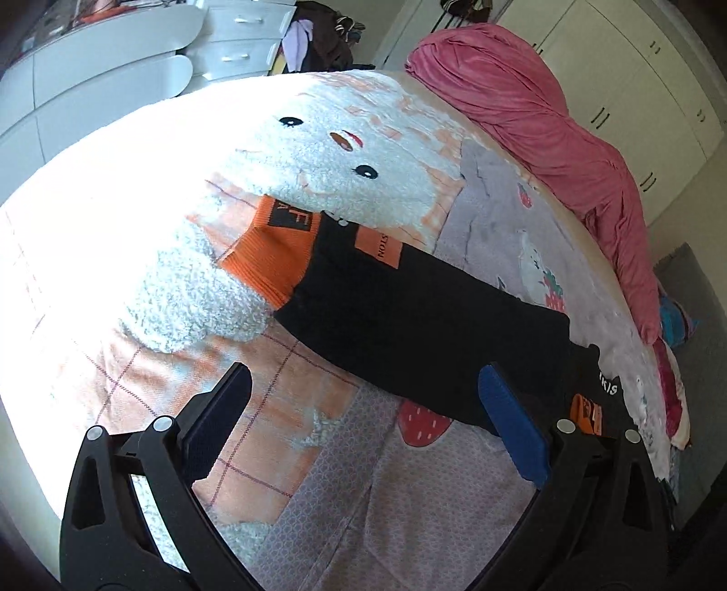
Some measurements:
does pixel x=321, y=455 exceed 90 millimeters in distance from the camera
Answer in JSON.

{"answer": true}

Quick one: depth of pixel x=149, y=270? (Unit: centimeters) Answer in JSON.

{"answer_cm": 14.7}

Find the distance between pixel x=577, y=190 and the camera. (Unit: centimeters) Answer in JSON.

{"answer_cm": 85.8}

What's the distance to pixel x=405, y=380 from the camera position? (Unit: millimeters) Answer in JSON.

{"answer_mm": 184}

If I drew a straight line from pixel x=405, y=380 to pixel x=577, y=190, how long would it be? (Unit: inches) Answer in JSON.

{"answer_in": 46.9}

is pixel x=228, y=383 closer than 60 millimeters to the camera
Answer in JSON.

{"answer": false}

